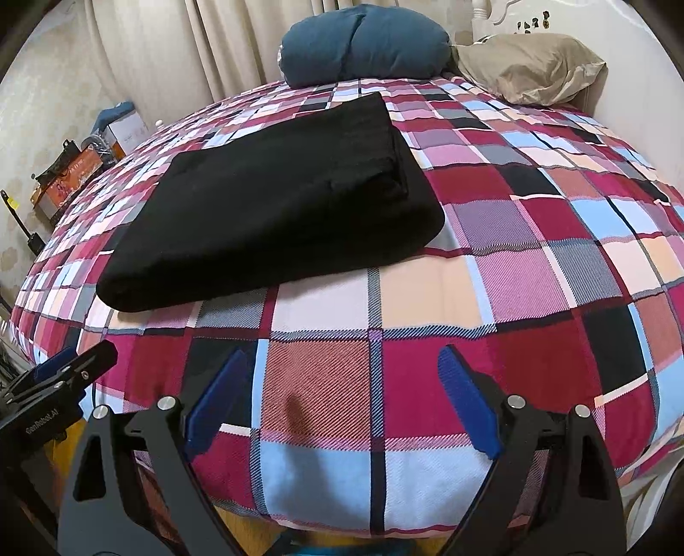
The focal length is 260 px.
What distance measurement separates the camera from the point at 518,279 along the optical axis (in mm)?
148

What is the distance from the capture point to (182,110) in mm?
1263

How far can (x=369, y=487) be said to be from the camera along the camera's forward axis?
0.099 m

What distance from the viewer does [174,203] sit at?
0.672 feet

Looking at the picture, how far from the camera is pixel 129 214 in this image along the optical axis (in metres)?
0.338

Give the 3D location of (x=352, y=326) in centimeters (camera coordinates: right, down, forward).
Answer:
(0.6, 3.0, 15.2)

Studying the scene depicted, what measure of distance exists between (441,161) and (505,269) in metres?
0.160

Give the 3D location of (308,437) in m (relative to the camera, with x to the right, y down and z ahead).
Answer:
(-0.018, 0.084, 0.118)

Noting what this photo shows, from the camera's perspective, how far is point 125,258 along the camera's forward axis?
0.558ft

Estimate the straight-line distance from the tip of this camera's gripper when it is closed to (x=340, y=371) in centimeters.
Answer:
1.7

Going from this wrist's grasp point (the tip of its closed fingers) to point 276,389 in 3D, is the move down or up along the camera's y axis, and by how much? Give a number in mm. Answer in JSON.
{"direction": "down", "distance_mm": 28}

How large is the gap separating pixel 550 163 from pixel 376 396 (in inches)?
12.71

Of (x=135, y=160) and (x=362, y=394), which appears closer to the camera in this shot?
(x=362, y=394)

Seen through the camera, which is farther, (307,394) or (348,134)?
(348,134)

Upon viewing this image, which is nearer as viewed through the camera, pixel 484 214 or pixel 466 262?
pixel 466 262

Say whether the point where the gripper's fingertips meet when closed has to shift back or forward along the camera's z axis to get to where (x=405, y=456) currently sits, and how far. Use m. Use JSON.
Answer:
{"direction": "back", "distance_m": 0.025}

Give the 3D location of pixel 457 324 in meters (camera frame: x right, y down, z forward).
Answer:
(0.066, 0.028, 0.140)

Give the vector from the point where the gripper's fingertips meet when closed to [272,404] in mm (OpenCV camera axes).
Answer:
(-40, 35, 2)

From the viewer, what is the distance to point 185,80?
1102 millimetres

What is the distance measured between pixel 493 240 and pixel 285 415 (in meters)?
0.183

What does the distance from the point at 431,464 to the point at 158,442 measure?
11.7 centimetres

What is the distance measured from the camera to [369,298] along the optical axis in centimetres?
16.2

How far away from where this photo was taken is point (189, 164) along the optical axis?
27.4 cm

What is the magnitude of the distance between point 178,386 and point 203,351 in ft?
0.109

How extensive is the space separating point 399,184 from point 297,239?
0.232ft

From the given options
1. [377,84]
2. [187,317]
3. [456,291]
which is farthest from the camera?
[377,84]

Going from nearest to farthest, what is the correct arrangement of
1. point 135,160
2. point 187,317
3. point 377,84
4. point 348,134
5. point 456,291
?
point 456,291
point 187,317
point 348,134
point 377,84
point 135,160
